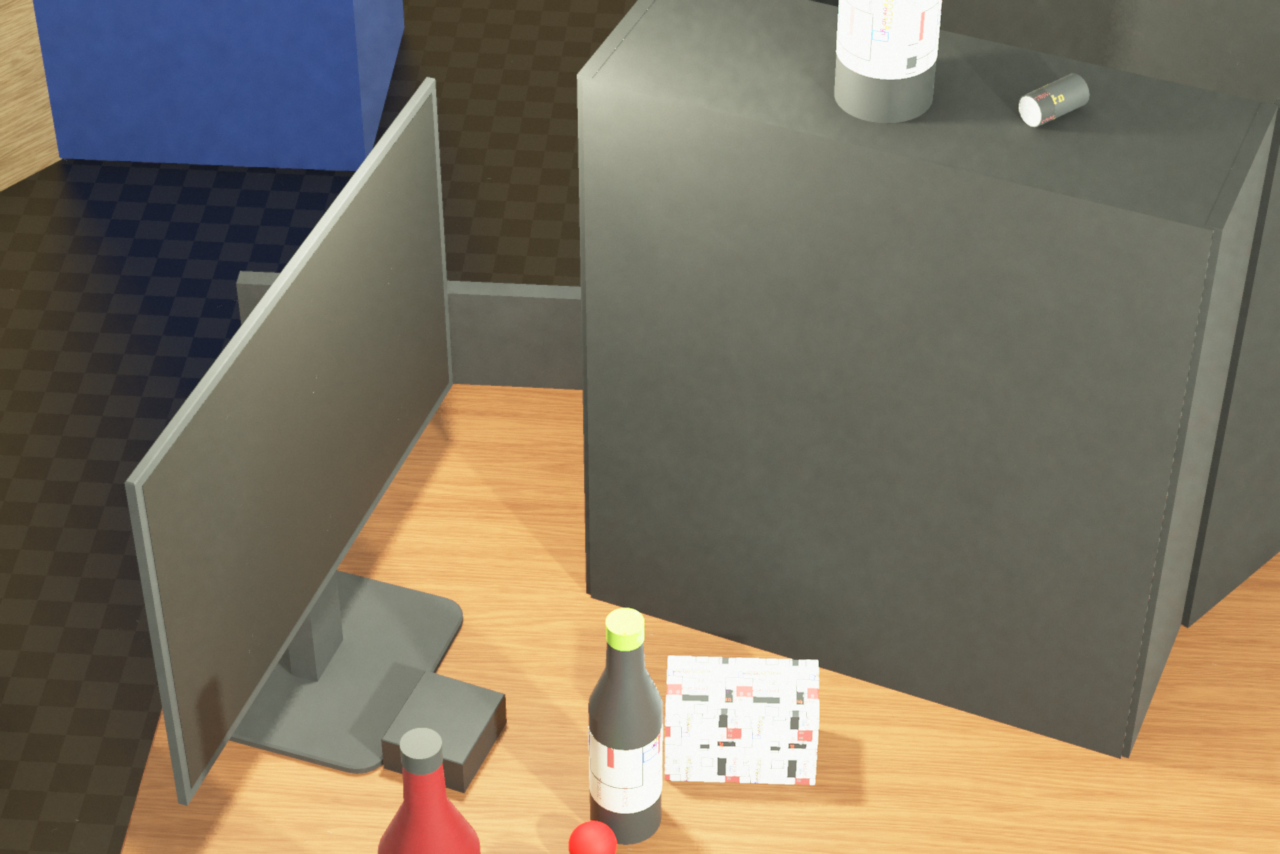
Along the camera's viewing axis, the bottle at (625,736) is 2.1 m out.
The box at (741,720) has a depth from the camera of 2.2 m.
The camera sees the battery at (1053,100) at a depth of 2.0 m.
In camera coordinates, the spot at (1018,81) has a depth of 2.1 m.
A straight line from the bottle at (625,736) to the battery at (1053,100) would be 0.6 m long.
